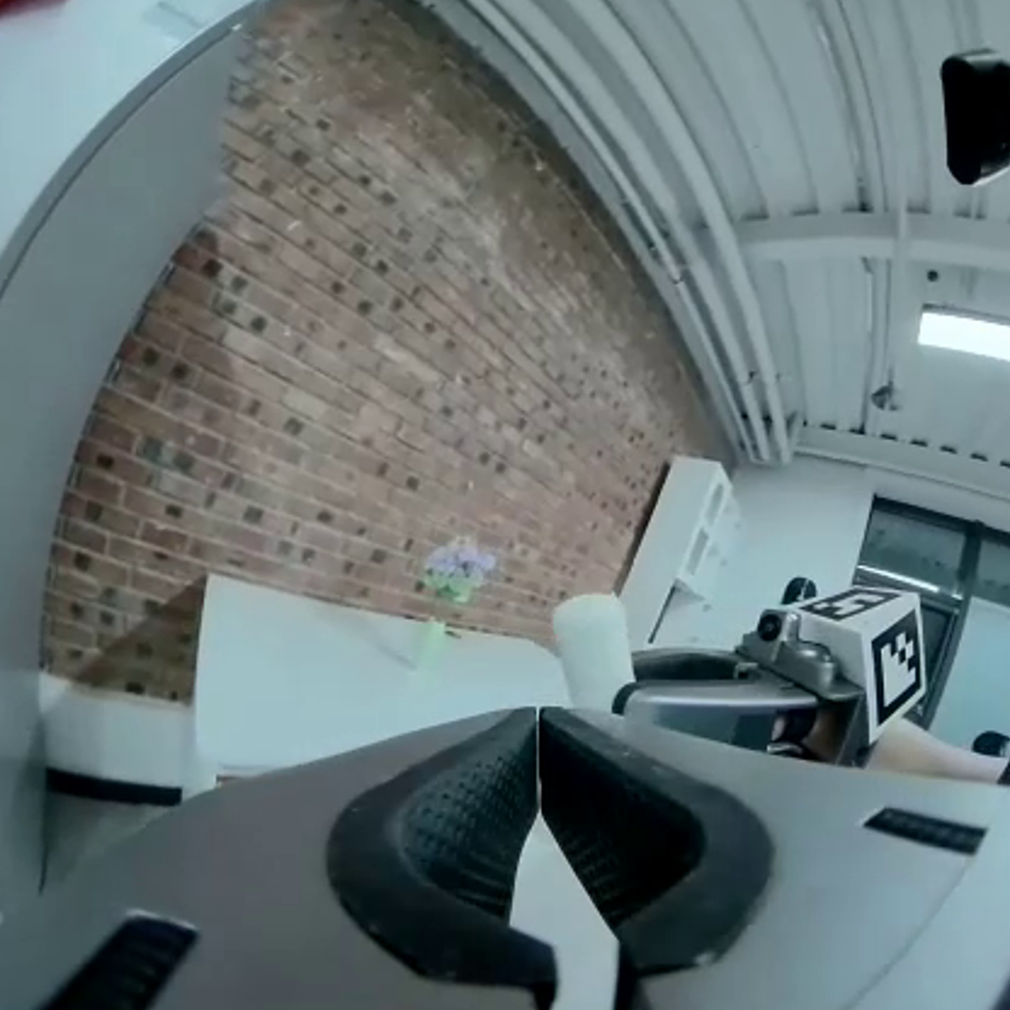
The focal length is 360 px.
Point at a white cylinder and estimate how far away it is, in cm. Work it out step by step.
Position in the image: (591, 625)
Endpoints: (561, 658), (630, 647)
Span in the image = √((630 − 561)² + (658 − 647)²) = 70 px
True span ≈ 3.6 cm
Distance = focal length × true span / span in the image = 360 × 3.6 / 70 = 18.5 cm
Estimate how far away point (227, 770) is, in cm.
38.0
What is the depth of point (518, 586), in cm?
157.9
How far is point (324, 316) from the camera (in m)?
0.806
